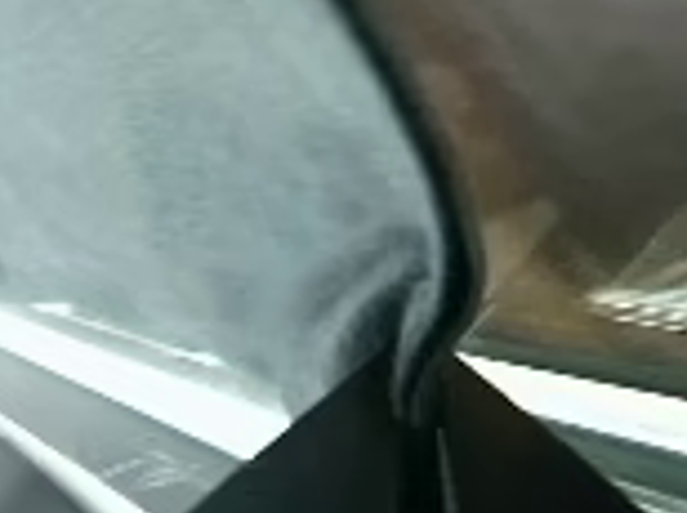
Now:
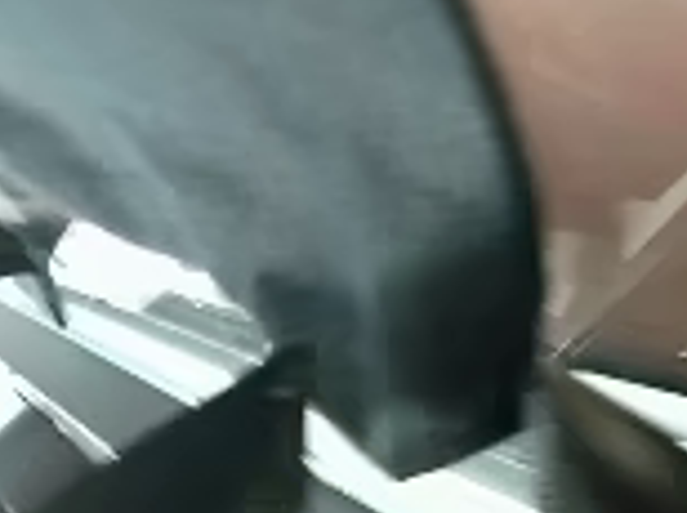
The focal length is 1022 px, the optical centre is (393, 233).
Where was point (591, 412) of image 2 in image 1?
on the gripper
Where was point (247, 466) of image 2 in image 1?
on the gripper
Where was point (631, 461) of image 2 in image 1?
on the gripper
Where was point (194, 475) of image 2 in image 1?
on the gripper
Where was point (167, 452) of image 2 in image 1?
on the gripper
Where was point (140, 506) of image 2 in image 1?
on the gripper
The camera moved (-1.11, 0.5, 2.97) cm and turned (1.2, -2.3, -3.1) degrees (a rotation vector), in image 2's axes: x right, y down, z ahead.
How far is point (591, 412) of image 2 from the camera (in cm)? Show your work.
Match in image 1: it moves with the camera, so can't triangulate
Depth ≈ 13.6 cm
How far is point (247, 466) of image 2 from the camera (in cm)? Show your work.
Match in image 1: it moves with the camera, so can't triangulate
Depth ≈ 12.4 cm
